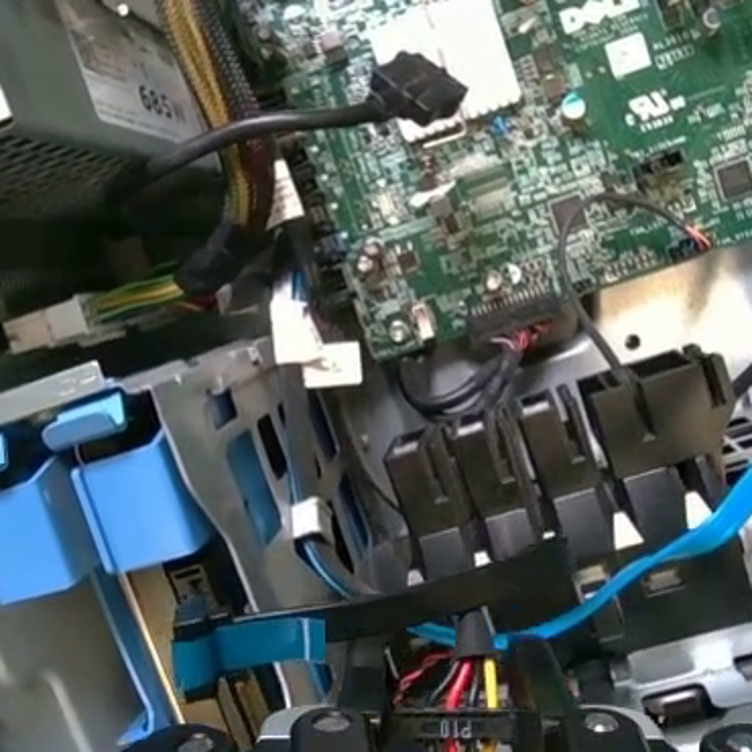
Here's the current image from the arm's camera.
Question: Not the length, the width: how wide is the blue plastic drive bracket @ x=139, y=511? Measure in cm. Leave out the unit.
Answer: 2.4

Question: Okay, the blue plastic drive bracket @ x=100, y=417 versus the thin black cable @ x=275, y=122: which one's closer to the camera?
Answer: blue plastic drive bracket

